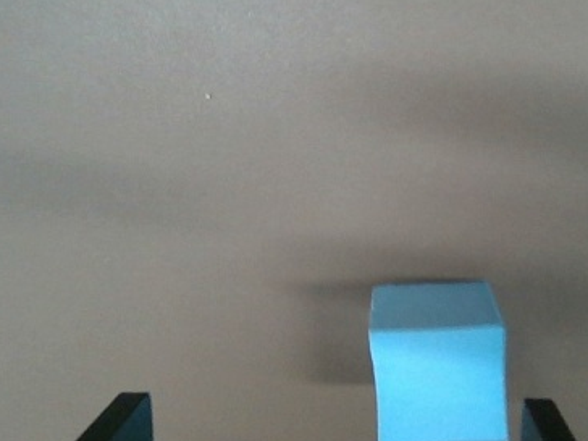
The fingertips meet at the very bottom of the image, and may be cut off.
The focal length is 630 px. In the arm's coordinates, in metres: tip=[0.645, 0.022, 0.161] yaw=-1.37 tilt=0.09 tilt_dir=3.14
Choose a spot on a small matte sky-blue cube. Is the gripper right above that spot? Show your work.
Small matte sky-blue cube: pixel (438, 331)
Spot straight below the gripper: (363, 258)
Offset right in the image ≈ 0.036 m
Offset up in the image ≈ -0.020 m
Image right, in the arm's axes = (cos(yaw), sin(yaw)) = (cos(-1.37), sin(-1.37)) = (0.199, -0.980)
Image up, in the arm's axes = (-sin(yaw), cos(yaw)) = (0.980, 0.199)
Move = offset right × image right + offset up × image up = 0.036 × (0.199, -0.980) + (-0.020) × (0.980, 0.199) = (-0.012, -0.039) m
Target = tip + move = (0.645, 0.022) + (-0.012, -0.039) = (0.633, -0.017) m
Distance to move = √((-0.012)² + (-0.039)²) = 0.041 m
Lined up (within 0.02 m)? 0.041 ≥ 0.02, so no
